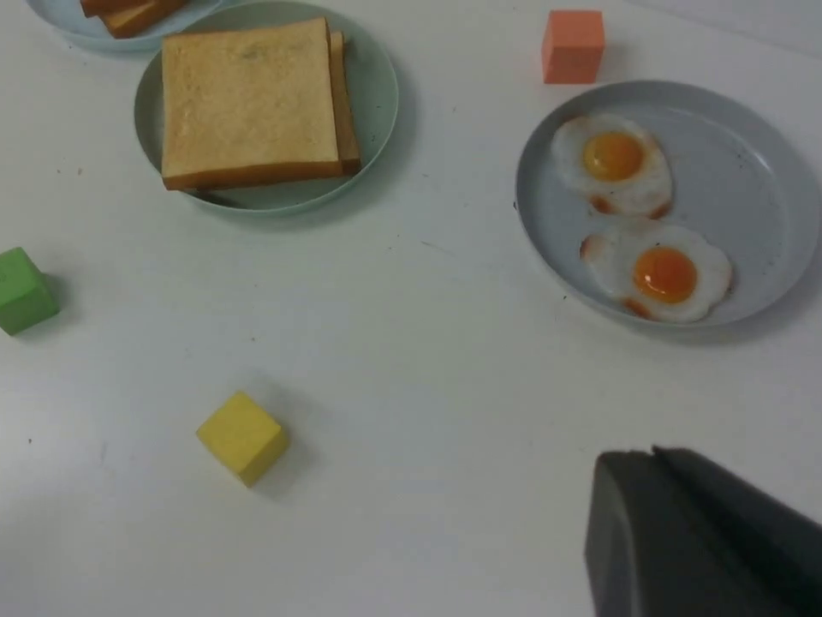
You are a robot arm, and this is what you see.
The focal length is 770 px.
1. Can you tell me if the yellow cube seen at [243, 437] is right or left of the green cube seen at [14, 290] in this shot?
right
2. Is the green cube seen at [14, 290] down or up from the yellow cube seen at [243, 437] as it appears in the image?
up
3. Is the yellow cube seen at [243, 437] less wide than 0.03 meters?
no
